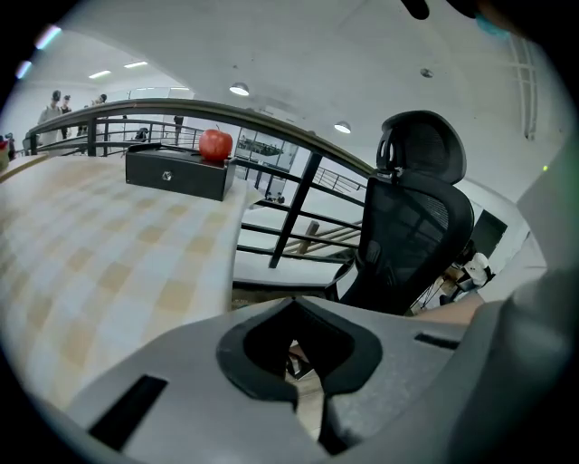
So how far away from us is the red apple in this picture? 24.4 centimetres
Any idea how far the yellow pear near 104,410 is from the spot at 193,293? not in frame
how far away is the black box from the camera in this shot 20.8 centimetres
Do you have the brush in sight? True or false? false
